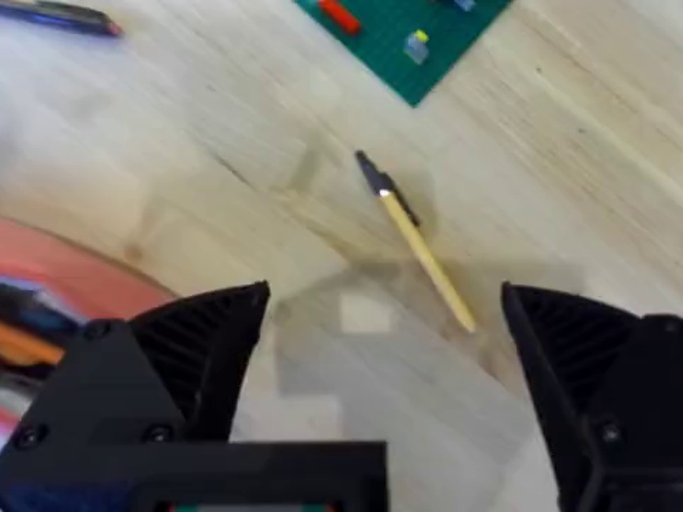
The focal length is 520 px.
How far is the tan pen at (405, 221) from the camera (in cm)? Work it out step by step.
True size ~ 14.4 cm
Endpoints: (360, 151), (475, 328)
Size in pixels = sqrt((475 - 360)**2 + (328 - 151)**2) = 211 px
Depth = focal length * true size / size in pixels = 520 * 14.4 / 211 = 35.5 cm
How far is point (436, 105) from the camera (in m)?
0.369
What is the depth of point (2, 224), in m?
0.311
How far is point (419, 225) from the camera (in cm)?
36.1
